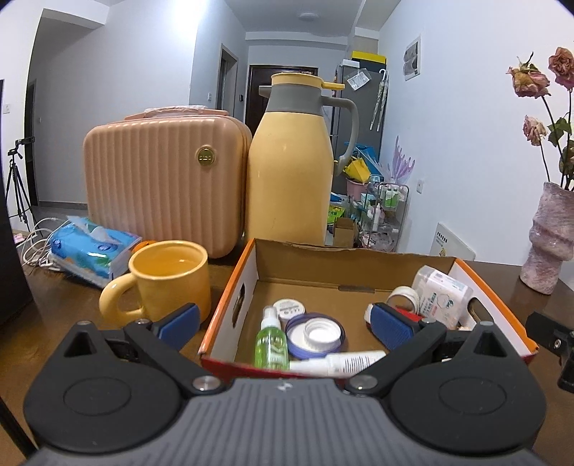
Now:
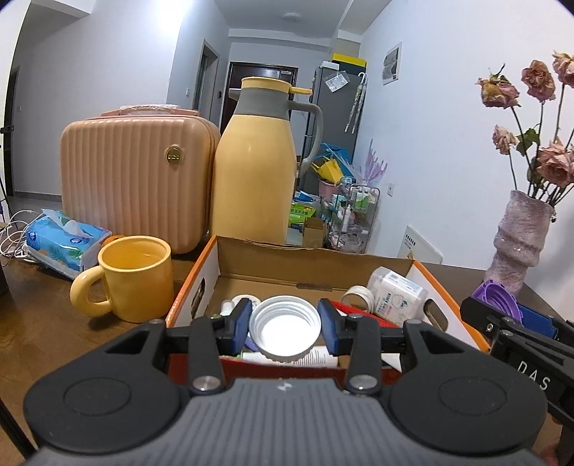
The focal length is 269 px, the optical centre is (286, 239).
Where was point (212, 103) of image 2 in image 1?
[234, 107]
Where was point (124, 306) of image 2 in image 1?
[158, 315]
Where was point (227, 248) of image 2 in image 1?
[266, 251]
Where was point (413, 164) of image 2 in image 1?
[441, 160]
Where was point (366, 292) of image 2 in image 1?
[412, 292]
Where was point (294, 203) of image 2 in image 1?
hidden
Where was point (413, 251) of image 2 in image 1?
[445, 248]
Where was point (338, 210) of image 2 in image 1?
[368, 209]
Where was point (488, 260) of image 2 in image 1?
[524, 255]
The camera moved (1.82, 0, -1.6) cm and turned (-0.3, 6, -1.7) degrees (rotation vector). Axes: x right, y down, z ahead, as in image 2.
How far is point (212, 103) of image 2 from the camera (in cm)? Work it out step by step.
Match in image 1: (234, 107)
Lens distortion: too large to triangulate
Depth: about 361.8 cm
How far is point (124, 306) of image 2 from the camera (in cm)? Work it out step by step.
Match in image 1: (158, 315)
Lens distortion: too large to triangulate
Depth: about 26.8 cm
